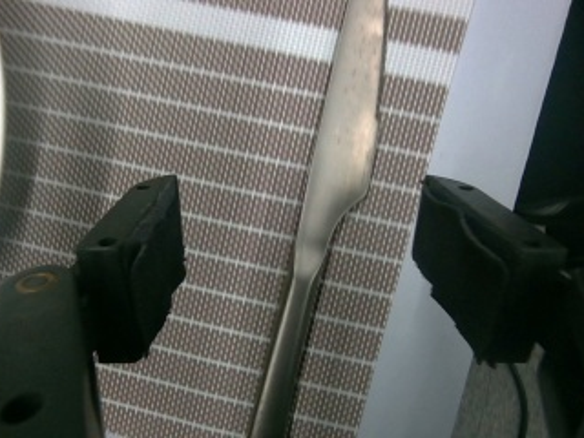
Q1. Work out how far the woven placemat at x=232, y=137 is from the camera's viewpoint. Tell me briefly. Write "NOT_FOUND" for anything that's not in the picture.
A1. The camera is 5.5 inches from the woven placemat at x=232, y=137.

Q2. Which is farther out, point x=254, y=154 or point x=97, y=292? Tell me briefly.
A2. Point x=254, y=154 lies farther out.

